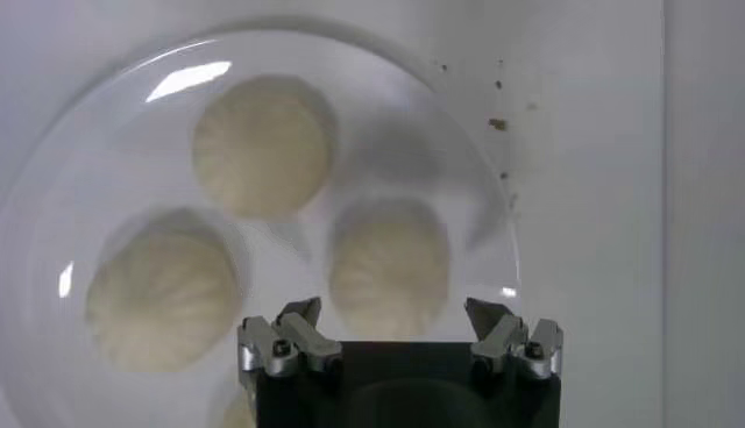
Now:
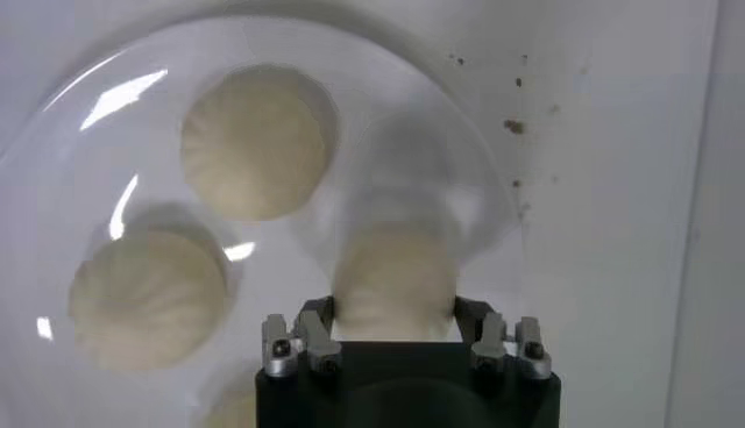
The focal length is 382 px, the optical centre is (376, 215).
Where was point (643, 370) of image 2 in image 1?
out of view
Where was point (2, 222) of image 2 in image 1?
[1, 278]
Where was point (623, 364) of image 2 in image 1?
[721, 368]
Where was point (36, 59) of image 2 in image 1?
[26, 92]
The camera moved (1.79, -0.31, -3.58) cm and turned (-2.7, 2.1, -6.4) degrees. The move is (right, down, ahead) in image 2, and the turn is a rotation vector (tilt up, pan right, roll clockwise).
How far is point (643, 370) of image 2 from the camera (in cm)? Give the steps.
Match in image 1: out of view, so can't triangulate
Estimated depth: about 35.7 cm
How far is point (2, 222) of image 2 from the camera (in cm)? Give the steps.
Match in image 1: (1, 278)
Lens distortion: small
Without the rotation = (1, 278) rotated by (2.7, -2.1, 6.4) degrees = (-30, 217)
Shift in x = -30 - 2 = -32 px
Pixels from centre = -30 - 376 = -406 px
Depth = (focal length * move right - pixels from centre * move ahead) / shift = (382 * 1.79 - (-406) * (-3.58)) / (-32) = (683.78 - 1453.48) / (-32) = -769.7 / (-32) = 24.1 cm
